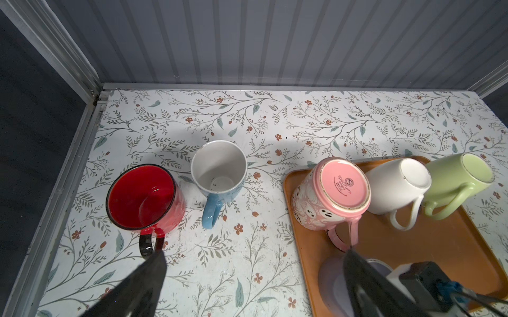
Once the picture is given a quarter turn to the left, is the red mug located at (142, 197) positioned lower or higher than the lavender mug located at (332, 280)?
Answer: Lower
If a person described the red mug located at (142, 197) as being to the left of the lavender mug located at (332, 280) here, did they get it right?
Answer: Yes
